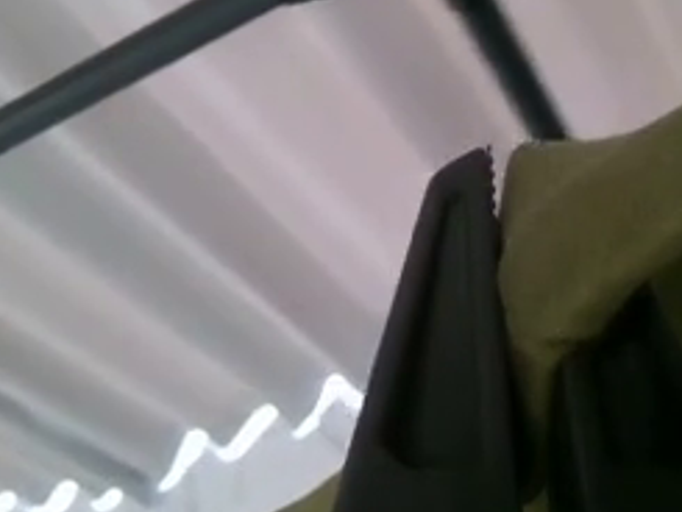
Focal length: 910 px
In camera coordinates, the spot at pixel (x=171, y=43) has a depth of 1.4 feet.
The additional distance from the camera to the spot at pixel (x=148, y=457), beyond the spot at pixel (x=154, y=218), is 1.4 feet.
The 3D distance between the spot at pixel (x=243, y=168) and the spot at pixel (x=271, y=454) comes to 2.1 feet.
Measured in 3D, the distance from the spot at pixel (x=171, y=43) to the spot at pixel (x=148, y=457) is 4.9 feet.
